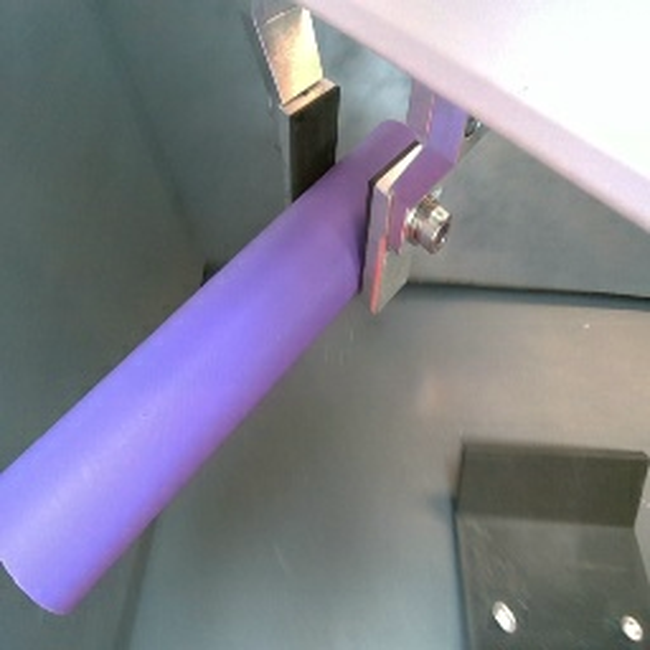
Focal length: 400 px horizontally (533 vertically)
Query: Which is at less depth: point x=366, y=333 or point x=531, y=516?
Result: Point x=531, y=516
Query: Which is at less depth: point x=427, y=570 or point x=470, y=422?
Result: Point x=427, y=570
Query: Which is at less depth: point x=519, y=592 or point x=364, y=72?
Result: Point x=519, y=592
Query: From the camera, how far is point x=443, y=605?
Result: 25.0 cm
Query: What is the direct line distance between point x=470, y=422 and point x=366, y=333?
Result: 9.6 cm
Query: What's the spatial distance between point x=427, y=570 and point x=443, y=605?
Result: 1.7 cm
